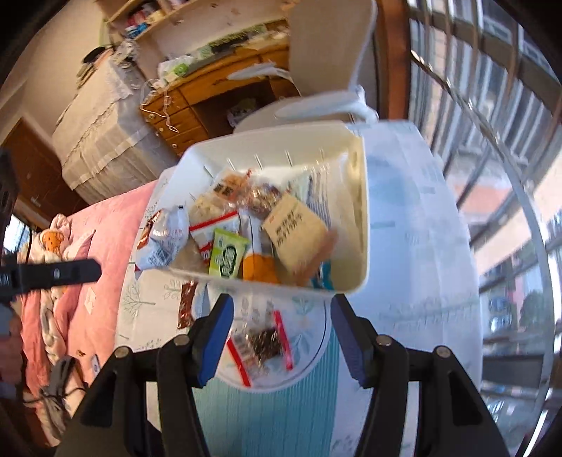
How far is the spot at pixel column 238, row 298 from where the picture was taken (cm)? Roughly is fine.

31

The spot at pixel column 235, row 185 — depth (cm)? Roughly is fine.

35

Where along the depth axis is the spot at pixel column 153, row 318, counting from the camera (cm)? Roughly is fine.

34

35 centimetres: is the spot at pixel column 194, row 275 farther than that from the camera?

no

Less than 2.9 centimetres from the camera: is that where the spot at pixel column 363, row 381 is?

no

